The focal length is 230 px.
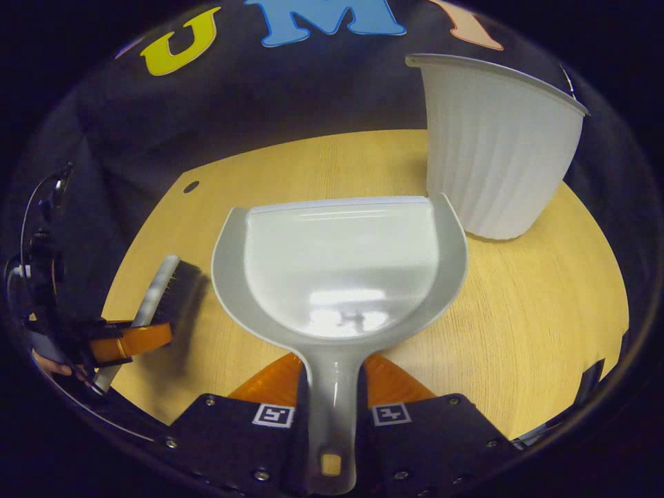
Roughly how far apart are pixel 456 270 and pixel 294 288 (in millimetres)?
121

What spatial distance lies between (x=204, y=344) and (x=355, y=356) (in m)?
0.190

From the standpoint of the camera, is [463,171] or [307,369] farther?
[463,171]

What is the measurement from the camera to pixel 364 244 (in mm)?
176

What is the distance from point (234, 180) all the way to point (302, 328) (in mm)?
392

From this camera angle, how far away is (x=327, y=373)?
0.104m

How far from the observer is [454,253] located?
0.145 m

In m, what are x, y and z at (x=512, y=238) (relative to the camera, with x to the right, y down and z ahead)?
(0.232, -0.017, 0.215)

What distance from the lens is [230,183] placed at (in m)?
0.407

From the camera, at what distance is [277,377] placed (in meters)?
0.095

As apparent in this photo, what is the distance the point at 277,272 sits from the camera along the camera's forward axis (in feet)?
0.575

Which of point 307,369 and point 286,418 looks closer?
point 286,418

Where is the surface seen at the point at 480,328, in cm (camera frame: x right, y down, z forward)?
(14.3, 8.5, 16.5)

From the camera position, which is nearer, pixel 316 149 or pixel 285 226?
pixel 285 226

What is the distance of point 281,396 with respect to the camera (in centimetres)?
7.8

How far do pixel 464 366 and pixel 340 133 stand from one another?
531 mm

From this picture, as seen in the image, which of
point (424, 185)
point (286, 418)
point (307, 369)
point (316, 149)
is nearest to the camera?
point (286, 418)

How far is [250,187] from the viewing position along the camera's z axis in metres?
0.380

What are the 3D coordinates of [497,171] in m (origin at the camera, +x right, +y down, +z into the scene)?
(0.144, -0.077, 0.142)

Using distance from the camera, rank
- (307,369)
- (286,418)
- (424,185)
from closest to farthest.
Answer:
(286,418), (307,369), (424,185)

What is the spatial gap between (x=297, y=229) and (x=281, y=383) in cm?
13.6

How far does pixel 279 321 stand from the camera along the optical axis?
15.7 centimetres

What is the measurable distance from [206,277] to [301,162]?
29.4 centimetres
